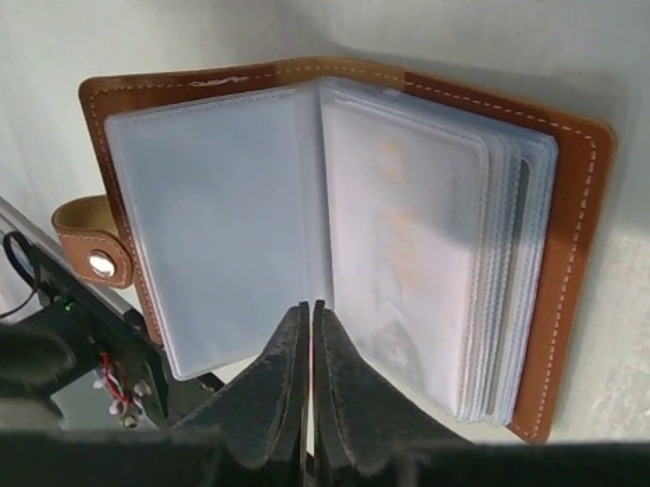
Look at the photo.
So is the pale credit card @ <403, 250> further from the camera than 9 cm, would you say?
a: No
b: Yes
b: Yes

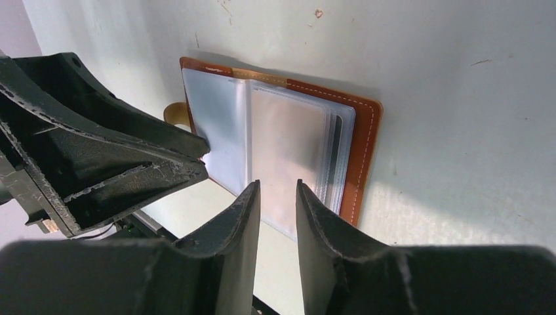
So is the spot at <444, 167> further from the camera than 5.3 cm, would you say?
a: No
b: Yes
b: Yes

